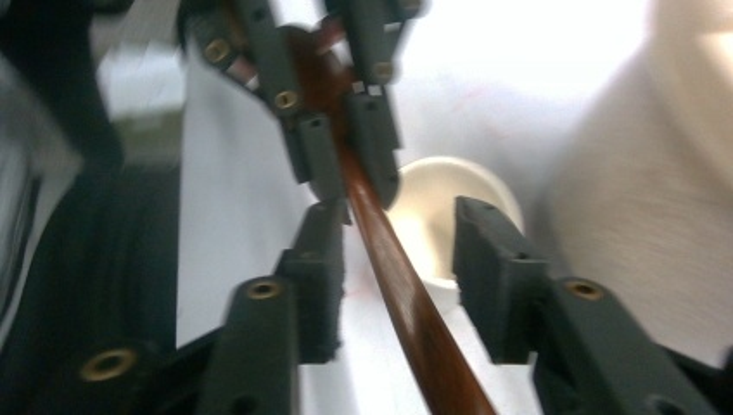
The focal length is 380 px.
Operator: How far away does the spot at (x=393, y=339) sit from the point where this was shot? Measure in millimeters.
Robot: approx. 204 mm
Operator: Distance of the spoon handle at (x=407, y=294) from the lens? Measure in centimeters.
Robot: approx. 8.8 cm
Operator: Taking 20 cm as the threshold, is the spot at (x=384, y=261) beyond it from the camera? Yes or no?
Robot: no
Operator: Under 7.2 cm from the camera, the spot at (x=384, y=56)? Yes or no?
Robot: no
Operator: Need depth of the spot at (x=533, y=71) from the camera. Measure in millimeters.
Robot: approx. 307 mm
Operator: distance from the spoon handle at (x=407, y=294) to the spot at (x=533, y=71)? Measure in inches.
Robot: approx. 11.3 in
